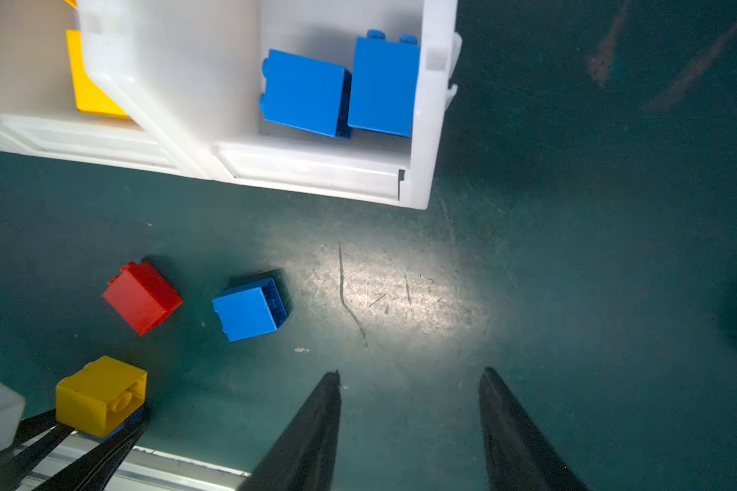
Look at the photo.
Prompt: After rotating the image 180 degrees, would the yellow brick at <100, 396> be shown lower than the red brick at <142, 298>?
Response: no

Prompt: If the robot finishes with the loose blue brick at <249, 308> and moves on to the yellow brick at <100, 396>, is its sideways motion in the image to the left or right?
Response: left

Prompt: Which way would a fan aimed from the loose blue brick at <249, 308> at the yellow brick at <100, 396> push the air, right or left as seen by the camera?
Response: left

Prompt: In standard image coordinates, where y grows downward, which of the red brick at <142, 298> or the yellow brick at <100, 396> has the smaller y value?
Response: the red brick

